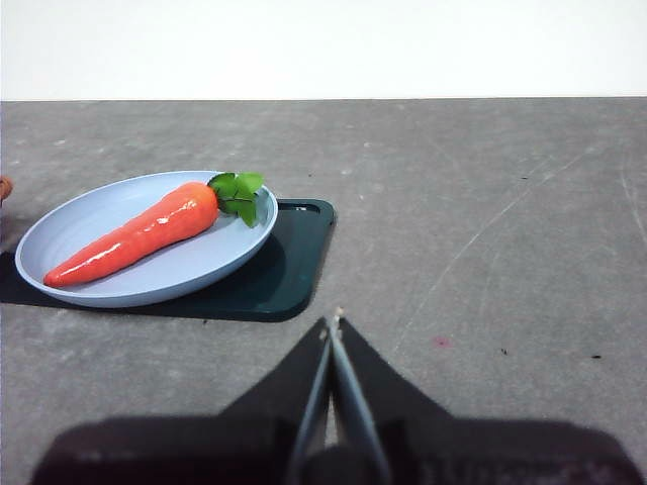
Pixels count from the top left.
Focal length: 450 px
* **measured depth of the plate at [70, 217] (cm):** 39.5
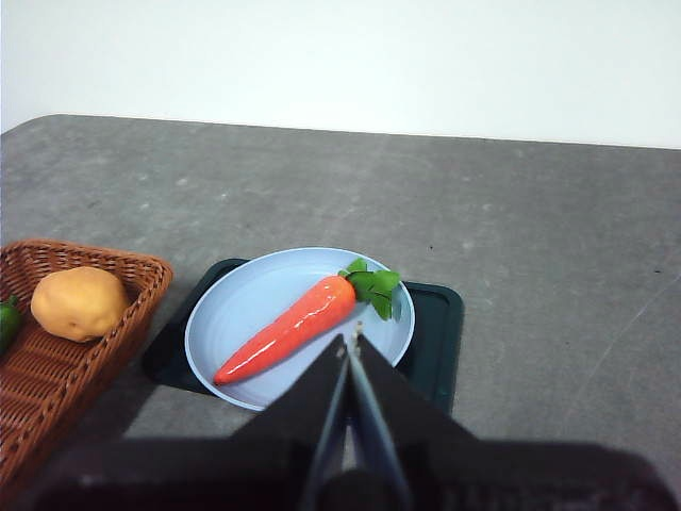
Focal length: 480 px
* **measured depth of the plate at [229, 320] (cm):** 44.1
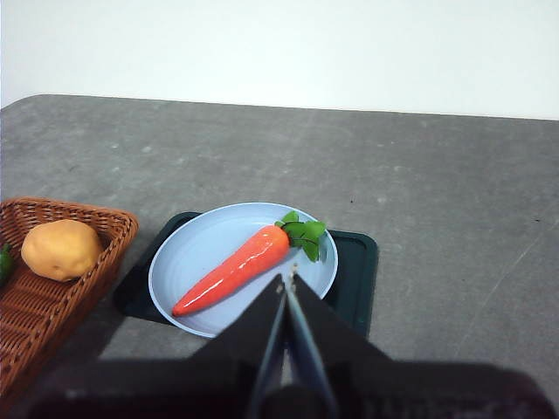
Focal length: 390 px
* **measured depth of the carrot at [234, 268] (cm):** 40.0
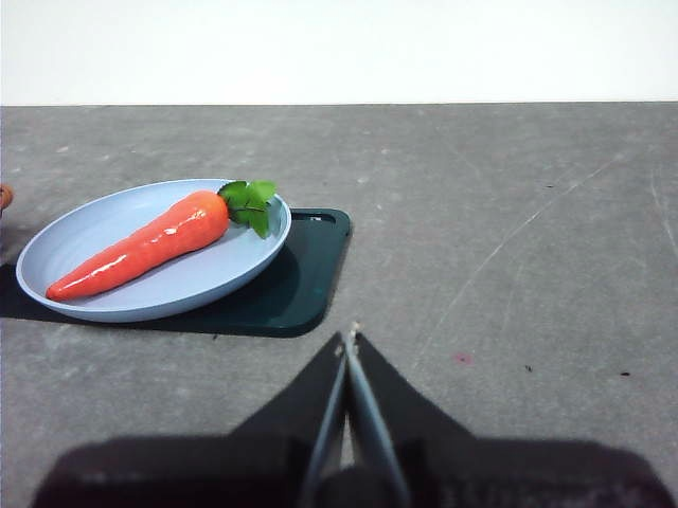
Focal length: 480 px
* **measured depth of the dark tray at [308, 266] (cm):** 36.7
